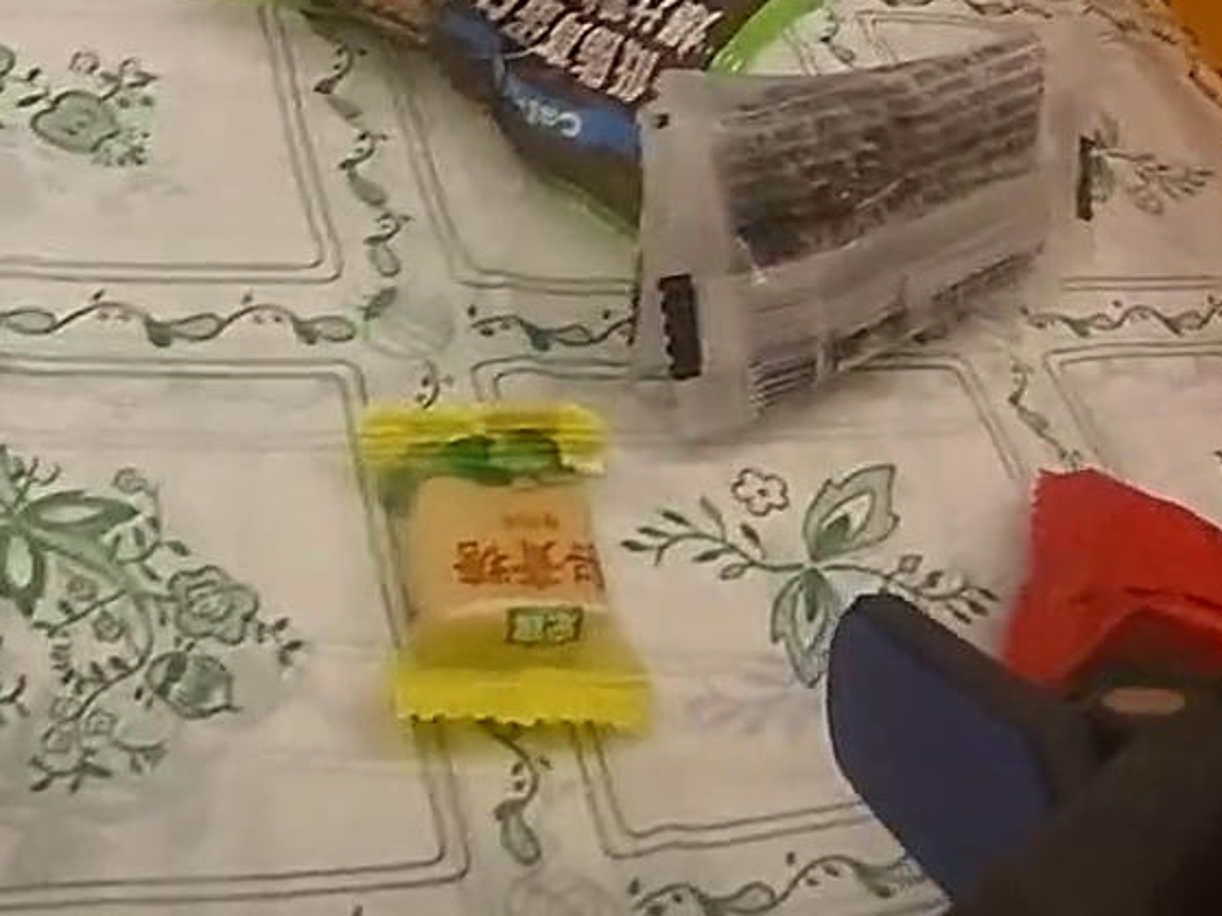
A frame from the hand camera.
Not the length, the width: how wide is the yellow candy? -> about 1.0 inches
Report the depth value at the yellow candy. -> about 7.6 inches
